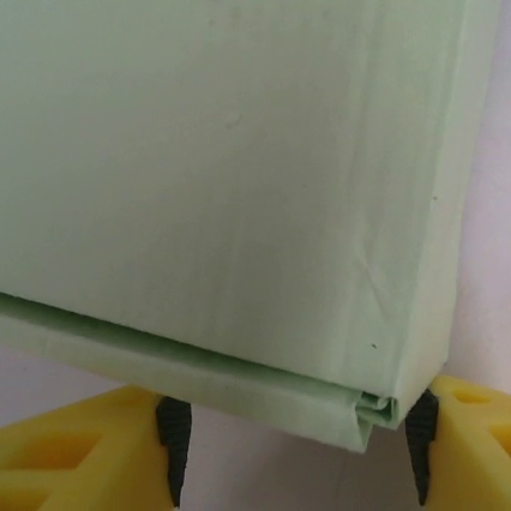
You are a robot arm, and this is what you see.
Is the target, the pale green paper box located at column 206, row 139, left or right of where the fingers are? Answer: left
